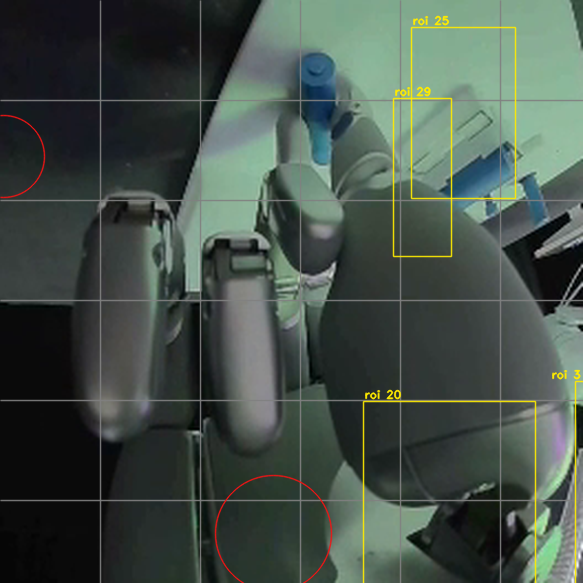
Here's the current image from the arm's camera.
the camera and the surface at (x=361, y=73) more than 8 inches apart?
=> No.
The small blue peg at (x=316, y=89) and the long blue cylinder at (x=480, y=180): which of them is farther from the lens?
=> The long blue cylinder, it's more distant.
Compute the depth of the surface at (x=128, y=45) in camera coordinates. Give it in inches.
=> 3.4 inches, roughly.
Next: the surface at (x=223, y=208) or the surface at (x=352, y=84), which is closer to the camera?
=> The surface at (x=352, y=84) is closest.
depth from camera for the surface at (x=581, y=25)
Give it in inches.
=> Maybe 3.0 inches.
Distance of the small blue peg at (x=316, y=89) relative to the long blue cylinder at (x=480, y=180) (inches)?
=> Somewhere around 5.1 inches.
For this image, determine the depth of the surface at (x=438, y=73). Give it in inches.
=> Looks like 4.4 inches.
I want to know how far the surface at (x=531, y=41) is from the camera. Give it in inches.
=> Its depth is about 3.5 inches.
